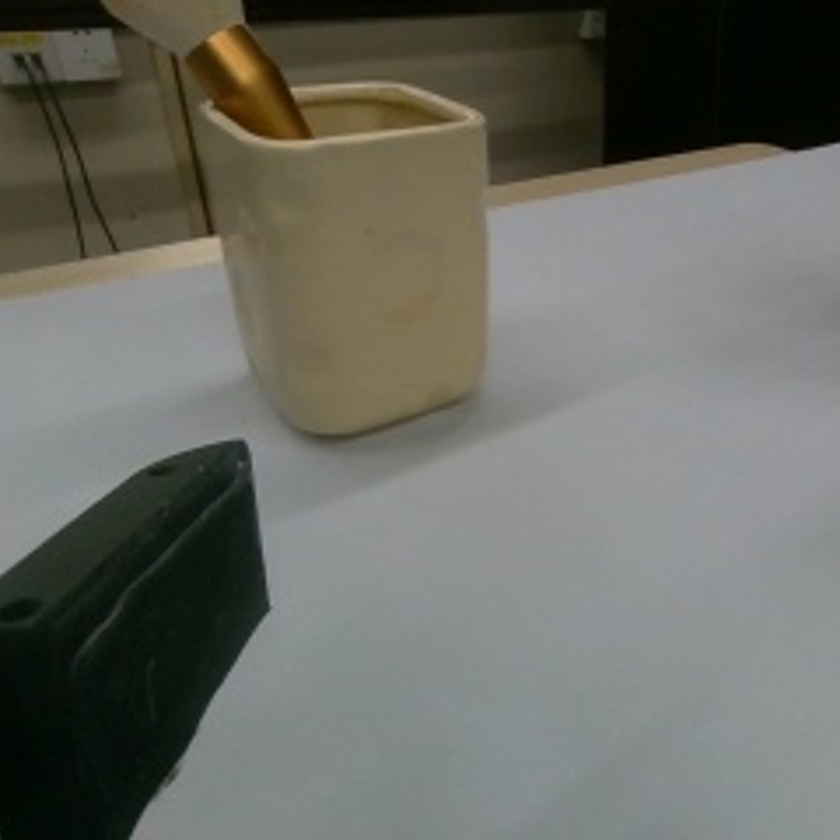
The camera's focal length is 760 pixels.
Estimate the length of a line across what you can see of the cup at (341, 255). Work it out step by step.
True size ≈ 13.4 cm
Edge pixels: (341, 85), (341, 432)
Size in pixels = 432 − 85 = 347 px
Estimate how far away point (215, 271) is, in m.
0.410
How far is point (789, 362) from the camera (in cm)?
34.4
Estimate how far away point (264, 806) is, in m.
0.168
